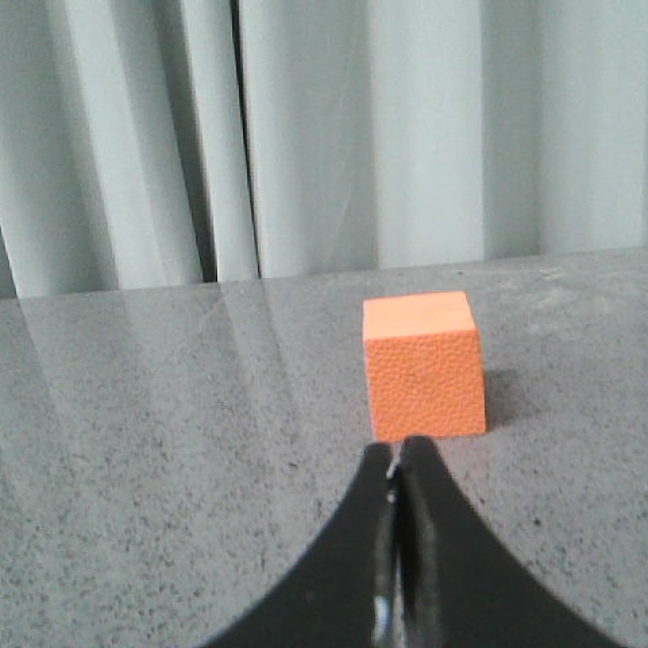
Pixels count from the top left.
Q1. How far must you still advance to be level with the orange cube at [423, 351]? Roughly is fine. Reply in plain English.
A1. 8 inches.

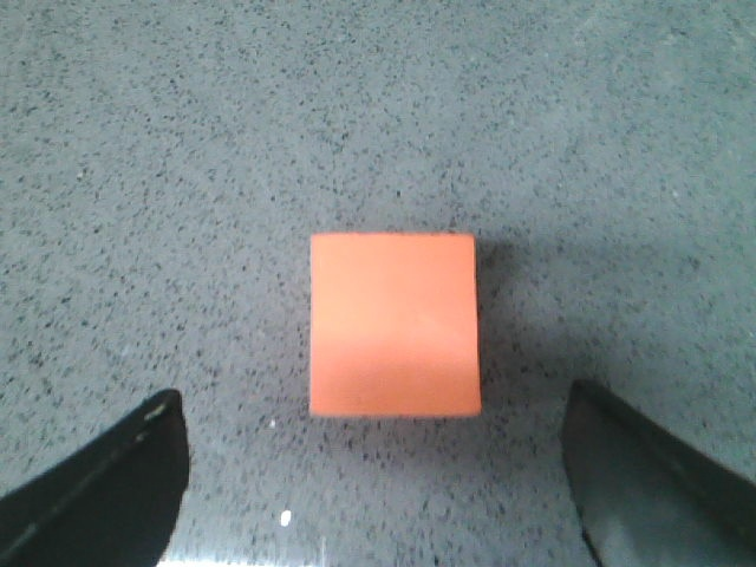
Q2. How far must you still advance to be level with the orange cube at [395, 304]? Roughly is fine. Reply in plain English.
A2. 4 inches.

